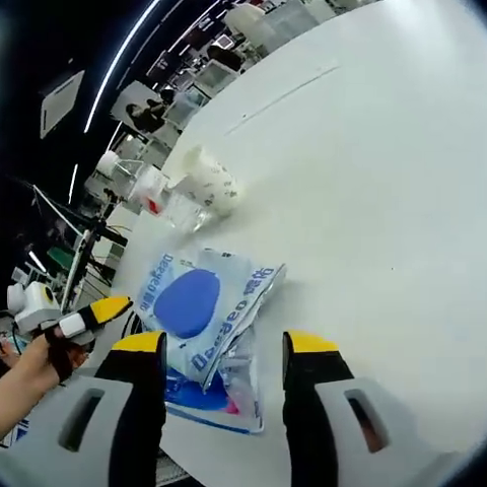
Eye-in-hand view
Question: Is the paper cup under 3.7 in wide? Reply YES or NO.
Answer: YES.

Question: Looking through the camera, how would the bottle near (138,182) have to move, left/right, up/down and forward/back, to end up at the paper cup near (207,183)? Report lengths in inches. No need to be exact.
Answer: Right: 4 in, down: 0 in, back: 1 in.

